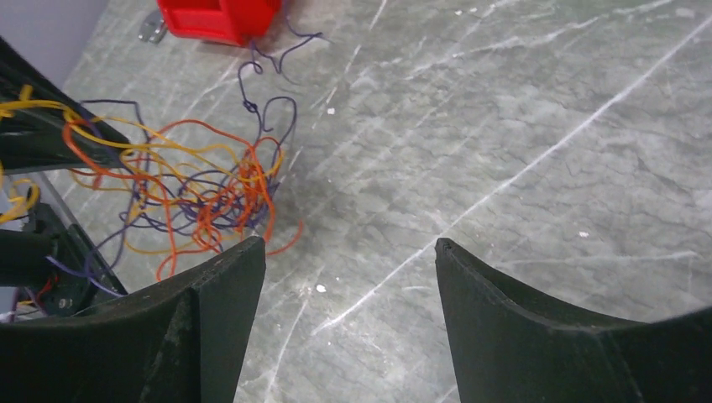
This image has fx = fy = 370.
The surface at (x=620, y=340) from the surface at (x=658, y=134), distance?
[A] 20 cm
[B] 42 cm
[A] 20 cm
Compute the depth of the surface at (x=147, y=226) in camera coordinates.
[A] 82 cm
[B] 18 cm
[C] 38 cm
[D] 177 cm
[C] 38 cm
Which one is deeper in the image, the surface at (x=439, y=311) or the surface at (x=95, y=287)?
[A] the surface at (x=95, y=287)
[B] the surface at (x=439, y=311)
[A] the surface at (x=95, y=287)
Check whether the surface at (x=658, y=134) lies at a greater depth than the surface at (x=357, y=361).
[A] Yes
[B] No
[B] No
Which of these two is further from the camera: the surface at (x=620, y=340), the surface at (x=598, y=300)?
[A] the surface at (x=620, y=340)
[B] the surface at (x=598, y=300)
[B] the surface at (x=598, y=300)
